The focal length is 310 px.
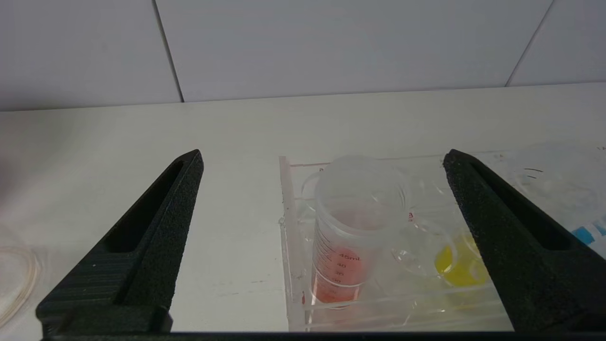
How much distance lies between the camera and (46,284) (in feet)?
0.667

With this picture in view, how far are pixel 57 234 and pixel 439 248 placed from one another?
0.285 metres

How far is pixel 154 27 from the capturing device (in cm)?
28.4

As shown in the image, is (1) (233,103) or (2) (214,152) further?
(1) (233,103)

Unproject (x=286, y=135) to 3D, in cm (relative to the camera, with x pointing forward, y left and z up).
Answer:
(31.2, 1.3, 3.4)

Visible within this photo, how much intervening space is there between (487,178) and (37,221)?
0.301 metres

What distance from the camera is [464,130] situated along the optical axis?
32.6 centimetres

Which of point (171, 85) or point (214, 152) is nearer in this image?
point (214, 152)

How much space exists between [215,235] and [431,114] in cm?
26.5

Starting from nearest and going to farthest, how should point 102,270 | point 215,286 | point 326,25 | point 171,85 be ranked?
1. point 102,270
2. point 215,286
3. point 326,25
4. point 171,85

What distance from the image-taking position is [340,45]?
322mm

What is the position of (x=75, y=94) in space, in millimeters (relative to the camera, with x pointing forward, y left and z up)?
(321, 239, 79)

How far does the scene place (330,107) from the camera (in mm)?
347

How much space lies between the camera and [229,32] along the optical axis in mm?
297

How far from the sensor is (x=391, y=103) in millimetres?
355

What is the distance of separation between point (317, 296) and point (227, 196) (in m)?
0.113

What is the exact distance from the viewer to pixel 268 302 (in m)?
0.199

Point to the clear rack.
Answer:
[291, 246]
